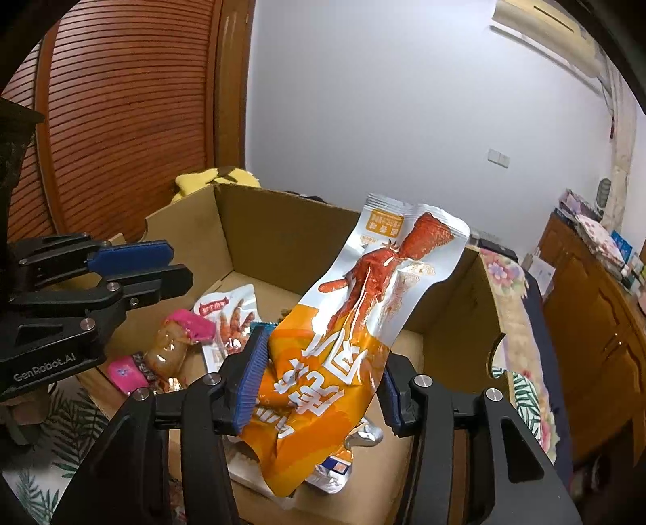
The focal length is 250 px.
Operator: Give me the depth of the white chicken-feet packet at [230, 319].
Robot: 9.6 in
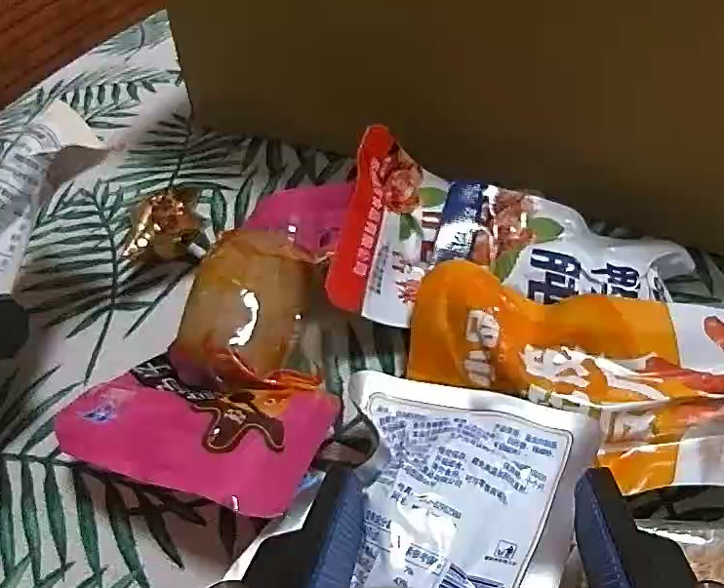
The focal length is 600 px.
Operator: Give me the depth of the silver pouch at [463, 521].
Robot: 4.5 in
